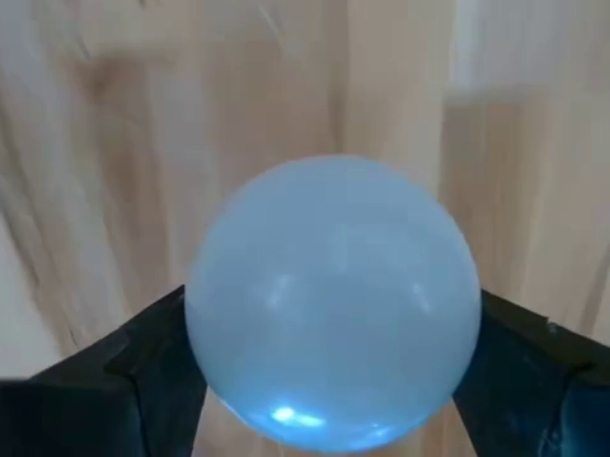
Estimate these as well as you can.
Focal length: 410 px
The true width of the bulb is 56 millimetres.
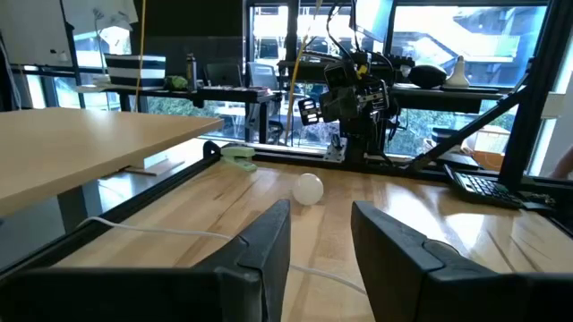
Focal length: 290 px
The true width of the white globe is 60 millimetres.
